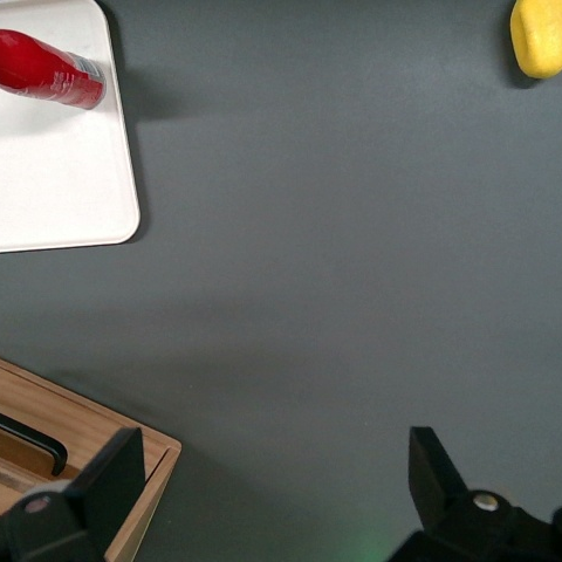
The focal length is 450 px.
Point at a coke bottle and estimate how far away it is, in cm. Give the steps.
Location: (27, 67)
Edges: (0, 87), (22, 32)
Span in pixels = sqrt((22 - 0)^2 + (87 - 32)^2) = 59 px
Real span: about 4.9 cm
Depth = focal length * real span / span in pixels = 450 * 4.9 / 59 = 37.4 cm
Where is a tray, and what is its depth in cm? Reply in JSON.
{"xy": [21, 175], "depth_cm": 52.5}
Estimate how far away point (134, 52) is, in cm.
48.1
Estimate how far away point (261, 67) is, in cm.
47.6
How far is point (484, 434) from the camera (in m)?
0.569
